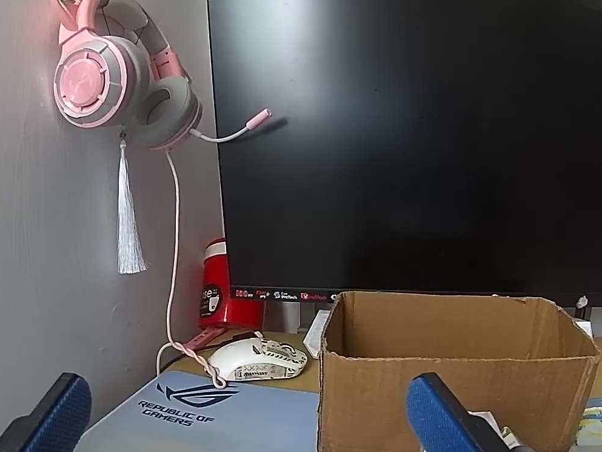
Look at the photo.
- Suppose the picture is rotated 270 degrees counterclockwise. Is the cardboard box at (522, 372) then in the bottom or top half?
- bottom
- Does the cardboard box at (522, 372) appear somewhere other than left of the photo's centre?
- yes
